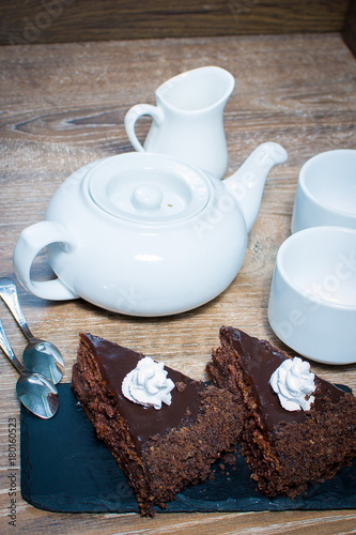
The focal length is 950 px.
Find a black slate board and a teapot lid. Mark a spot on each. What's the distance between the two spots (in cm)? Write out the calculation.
Black slate board: at (105, 484), depth ≈ 61.7 cm
Teapot lid: at (148, 188), depth ≈ 71.4 cm
Offset across the image ≈ 20.0 cm
Depth offset = 71.4 - 61.7 = 9.7 cm
Straight-line distance = √(offset across the image² + depth offset²) = √(20.0² + 9.7²) = 22.2 cm
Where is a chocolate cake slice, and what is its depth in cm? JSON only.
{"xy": [151, 428], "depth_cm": 61.7}
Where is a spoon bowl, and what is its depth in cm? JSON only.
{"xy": [37, 394], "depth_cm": 65.8}
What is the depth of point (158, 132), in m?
0.834
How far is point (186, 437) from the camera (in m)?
0.619
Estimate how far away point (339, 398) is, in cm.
64.7
